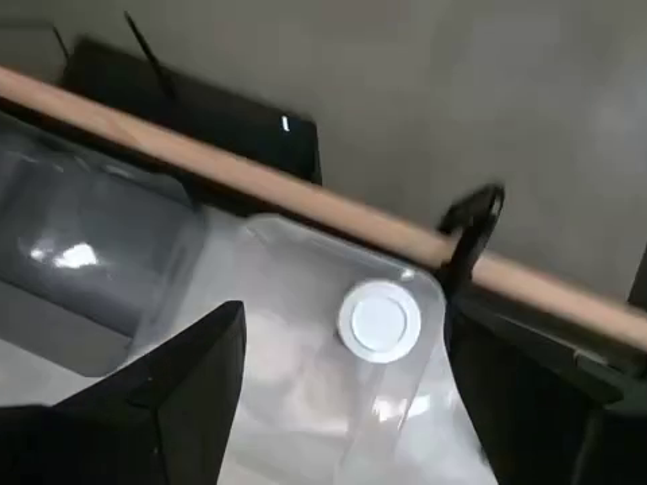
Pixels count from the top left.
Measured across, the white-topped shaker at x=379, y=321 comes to 4.4 cm.
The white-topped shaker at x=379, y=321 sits 23.8 cm from the camera.
